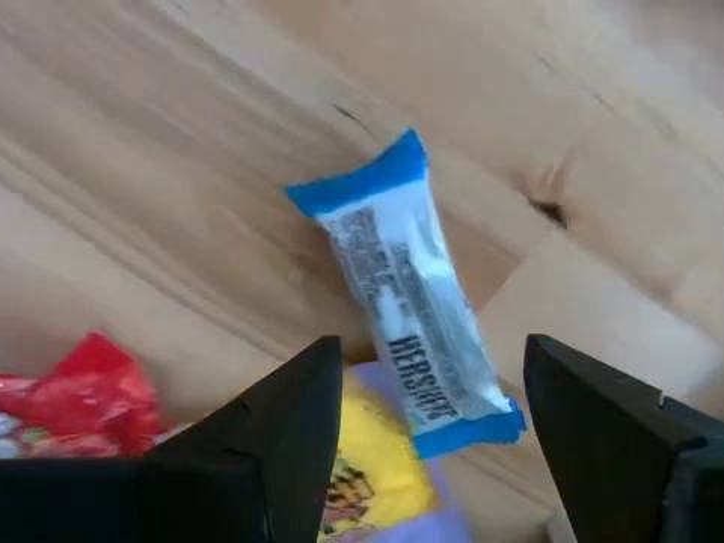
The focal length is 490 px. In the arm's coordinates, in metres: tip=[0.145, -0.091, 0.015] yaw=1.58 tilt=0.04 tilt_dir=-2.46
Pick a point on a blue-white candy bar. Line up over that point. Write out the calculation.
Blue-white candy bar: pixel (404, 294)
Going straight down, the gripper lands at: (438, 329)
Offset right in the image ≈ -0.008 m
Offset up in the image ≈ 0.009 m
Image right, in the arm's axes = (cos(yaw), sin(yaw)) = (cos(1.58), sin(1.58)) = (-0.009, 1.000)
Image up, in the arm's axes = (-sin(yaw), cos(yaw)) = (-1.000, -0.009)
Move = offset right × image right + offset up × image up = -0.008 × (-0.009, 1.000) + 0.009 × (-1.000, -0.009) = (-0.009, -0.008) m
New position = tip + move = (0.145, -0.091) + (-0.009, -0.008) = (0.136, -0.099) m
Distance to move = √((-0.009)² + (-0.008)²) = 0.012 m
Lined up before the move (within 0.02 m)? 0.012 < 0.02, so yes
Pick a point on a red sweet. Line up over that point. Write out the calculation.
Red sweet: pixel (46, 400)
Going straight down, the gripper lands at: (438, 329)
Offset right in the image ≈ -0.101 m
Offset up in the image ≈ -0.021 m
Image right, in the arm's axes = (cos(yaw), sin(yaw)) = (cos(1.58), sin(1.58)) = (-0.009, 1.000)
Image up, in the arm's axes = (-sin(yaw), cos(yaw)) = (-1.000, -0.009)
Move = offset right × image right + offset up × image up = -0.101 × (-0.009, 1.000) + (-0.021) × (-1.000, -0.009) = (0.022, -0.101) m
New position = tip + move = (0.145, -0.091) + (0.022, -0.101) = (0.167, -0.192) m
Distance to move = √(0.022² + (-0.101)²) = 0.103 m
Lined up before the move (within 0.02 m)? 0.103 ≥ 0.02, so no
